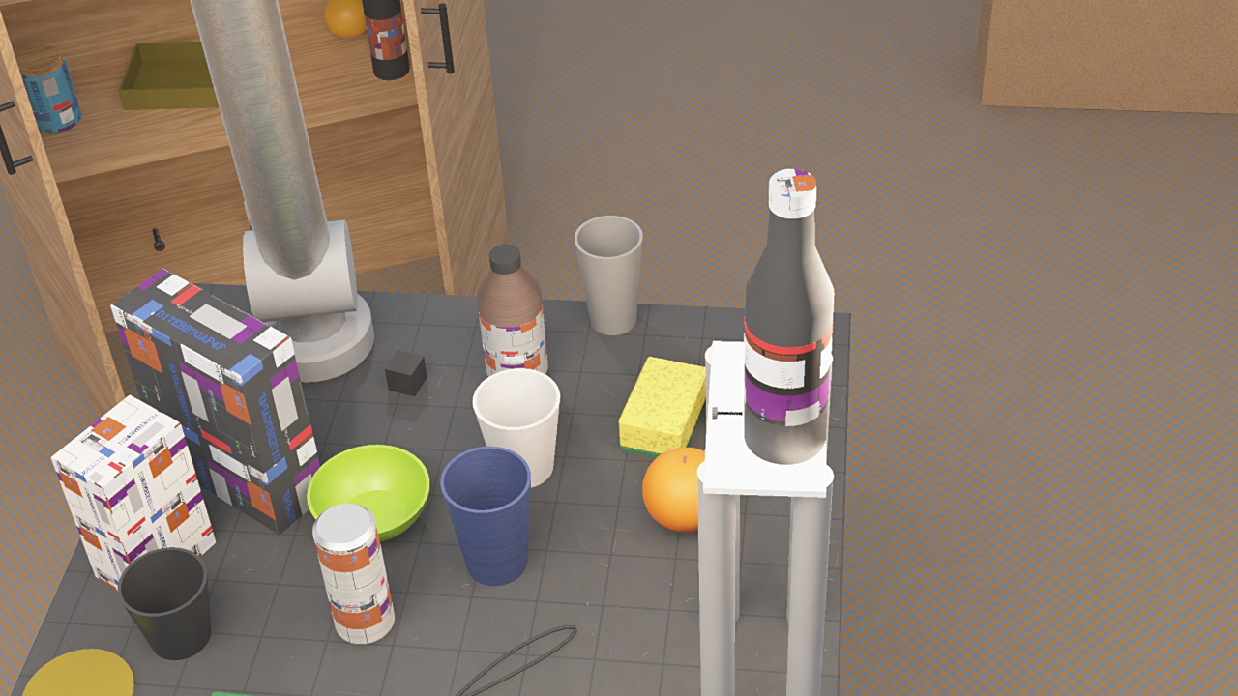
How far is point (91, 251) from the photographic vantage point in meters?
3.112

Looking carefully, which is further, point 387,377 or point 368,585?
point 387,377

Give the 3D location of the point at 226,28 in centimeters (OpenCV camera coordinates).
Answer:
(-32.8, -26.8, 148.6)

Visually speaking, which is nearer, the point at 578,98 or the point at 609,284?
the point at 609,284

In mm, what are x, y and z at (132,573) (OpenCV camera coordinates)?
(-424, 196, 1545)

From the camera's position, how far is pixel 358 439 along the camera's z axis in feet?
5.749

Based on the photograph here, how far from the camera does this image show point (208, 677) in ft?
5.074

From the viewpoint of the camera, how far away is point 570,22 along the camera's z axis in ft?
11.862

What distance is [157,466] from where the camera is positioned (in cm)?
154.7

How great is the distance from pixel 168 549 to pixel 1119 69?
7.384 feet

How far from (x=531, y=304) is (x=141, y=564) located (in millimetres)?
436

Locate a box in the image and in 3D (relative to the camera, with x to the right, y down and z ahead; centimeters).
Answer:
(223,394), at (-34.8, 4.1, 156.2)

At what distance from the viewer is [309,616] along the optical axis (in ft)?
5.222

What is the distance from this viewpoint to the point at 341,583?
1504 millimetres

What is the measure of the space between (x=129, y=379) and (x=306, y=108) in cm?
52.7

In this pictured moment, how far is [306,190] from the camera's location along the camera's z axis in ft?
5.463

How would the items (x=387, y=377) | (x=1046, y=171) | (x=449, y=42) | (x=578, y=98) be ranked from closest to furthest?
(x=387, y=377) < (x=449, y=42) < (x=1046, y=171) < (x=578, y=98)

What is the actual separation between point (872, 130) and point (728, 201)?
1.114 ft
